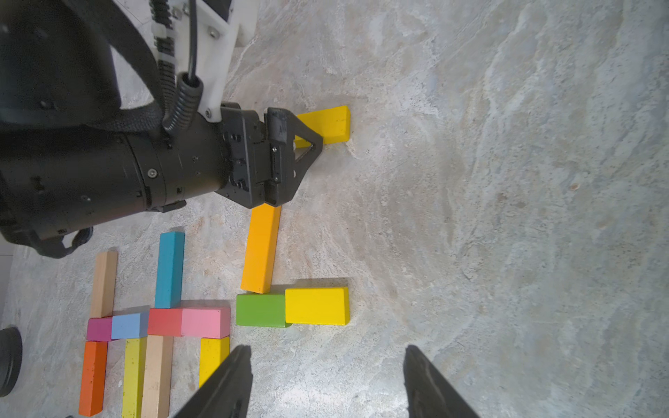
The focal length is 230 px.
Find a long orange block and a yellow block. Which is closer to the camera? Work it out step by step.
Long orange block: pixel (263, 231), depth ~ 25.2 cm
Yellow block: pixel (317, 305), depth ~ 21.6 cm
Comparison: 21.6 < 25.2
Answer: yellow block
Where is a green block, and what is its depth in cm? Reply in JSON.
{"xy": [261, 309], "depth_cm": 23.8}
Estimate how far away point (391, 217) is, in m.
0.217
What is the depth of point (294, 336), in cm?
23.6
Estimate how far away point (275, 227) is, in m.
0.257
